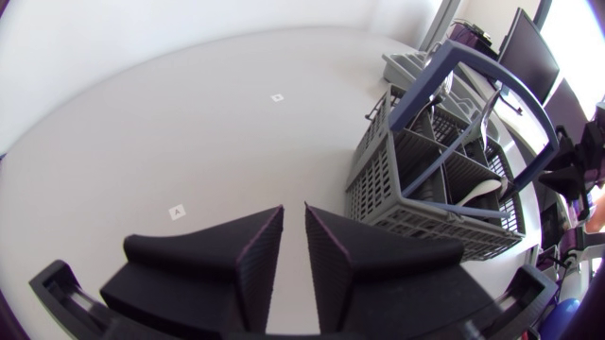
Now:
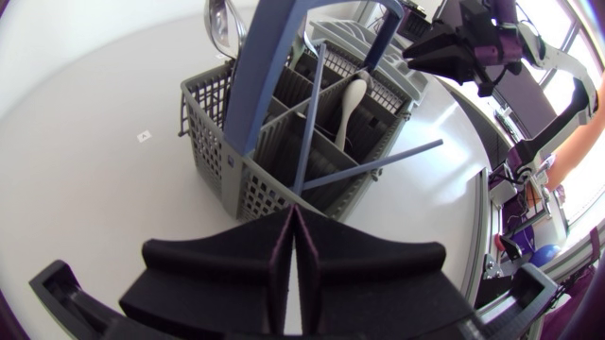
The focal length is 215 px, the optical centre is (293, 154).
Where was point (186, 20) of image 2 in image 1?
[238, 39]
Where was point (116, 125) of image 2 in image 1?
[145, 187]
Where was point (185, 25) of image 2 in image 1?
[237, 47]
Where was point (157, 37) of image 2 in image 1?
[202, 60]
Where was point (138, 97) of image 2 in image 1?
[172, 151]
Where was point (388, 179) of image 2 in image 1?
hidden
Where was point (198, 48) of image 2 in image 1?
[251, 83]
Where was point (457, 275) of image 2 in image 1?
out of view
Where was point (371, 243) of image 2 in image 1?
on the gripper
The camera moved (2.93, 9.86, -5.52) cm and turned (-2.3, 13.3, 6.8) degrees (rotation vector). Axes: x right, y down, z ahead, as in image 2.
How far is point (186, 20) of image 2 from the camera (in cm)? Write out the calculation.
Same point in image 1: (238, 39)
Lens distortion: too large to triangulate
Depth ~ 46.3 cm
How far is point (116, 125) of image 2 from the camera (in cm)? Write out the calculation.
Same point in image 1: (145, 187)
Lens distortion: too large to triangulate
Depth ~ 22.7 cm
